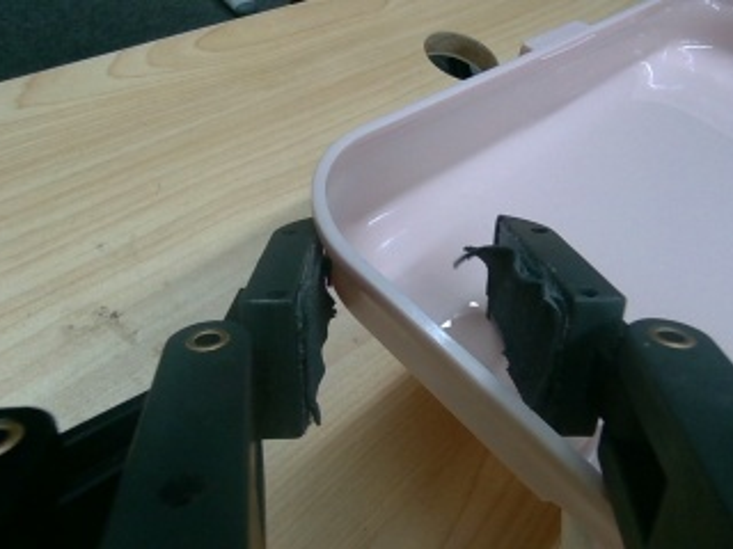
I'm trying to figure out if pixel <53, 259> or pixel <188, 378> is closer to the camera. Which?
a) pixel <188, 378>
b) pixel <53, 259>
a)

What's the distance from my viewpoint to the tabletop at <459, 56>?
a) 12.5 inches
b) 23.6 inches
a)

What's the distance between the tabletop at <459, 56> and pixel <79, 504>?
a) 27.1 inches
b) 123.2 inches
c) 57.8 inches
d) 12.7 inches
d)

How far is pixel <188, 378> away from pixel <225, 191>?
a) 6.4 inches
b) 1.8 inches
c) 1.0 inches
d) 3.4 inches
a)

From where this photo was taken, how far away is pixel <79, 504>?
a) 22.5 inches
b) 4.9 inches
c) 10.5 inches
d) 2.3 inches
d)

